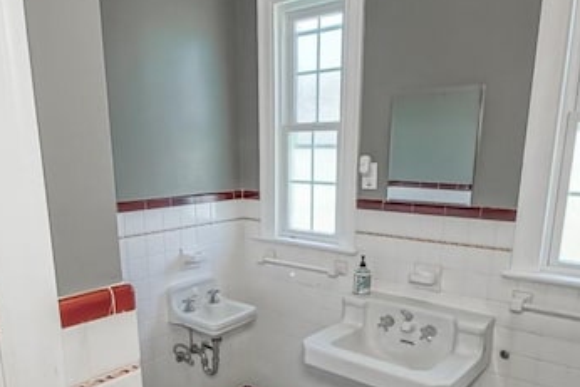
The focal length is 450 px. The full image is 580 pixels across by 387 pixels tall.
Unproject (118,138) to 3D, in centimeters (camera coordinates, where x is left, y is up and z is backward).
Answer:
(78, 24, -211)

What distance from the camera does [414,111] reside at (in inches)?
81.5

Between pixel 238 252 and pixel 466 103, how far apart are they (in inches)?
59.9

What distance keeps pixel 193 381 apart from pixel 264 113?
1.58 metres

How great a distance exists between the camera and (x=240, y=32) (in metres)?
2.65

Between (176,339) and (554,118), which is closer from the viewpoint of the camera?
(554,118)

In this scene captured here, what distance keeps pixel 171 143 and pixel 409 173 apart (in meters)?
1.19

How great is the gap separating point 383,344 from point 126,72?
1.74 metres

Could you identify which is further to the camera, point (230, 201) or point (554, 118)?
point (230, 201)

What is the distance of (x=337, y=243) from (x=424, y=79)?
889mm

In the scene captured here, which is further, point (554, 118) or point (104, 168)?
point (554, 118)

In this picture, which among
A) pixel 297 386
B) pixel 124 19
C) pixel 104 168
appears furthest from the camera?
pixel 297 386

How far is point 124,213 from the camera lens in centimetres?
213

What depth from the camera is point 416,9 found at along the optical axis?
6.74 ft

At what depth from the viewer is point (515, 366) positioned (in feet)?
6.01

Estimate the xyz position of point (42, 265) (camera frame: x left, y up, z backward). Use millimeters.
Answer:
(480, -144, -870)

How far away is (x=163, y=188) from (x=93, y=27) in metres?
1.41

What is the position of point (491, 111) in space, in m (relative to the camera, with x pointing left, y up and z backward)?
(-0.83, 0.32, -1.88)

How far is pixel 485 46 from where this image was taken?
6.20 ft

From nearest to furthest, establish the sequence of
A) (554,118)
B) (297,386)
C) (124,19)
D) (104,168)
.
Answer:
(104,168), (554,118), (124,19), (297,386)

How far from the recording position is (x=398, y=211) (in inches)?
84.4

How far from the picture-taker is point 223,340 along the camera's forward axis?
264 centimetres

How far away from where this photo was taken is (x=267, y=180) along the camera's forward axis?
102 inches
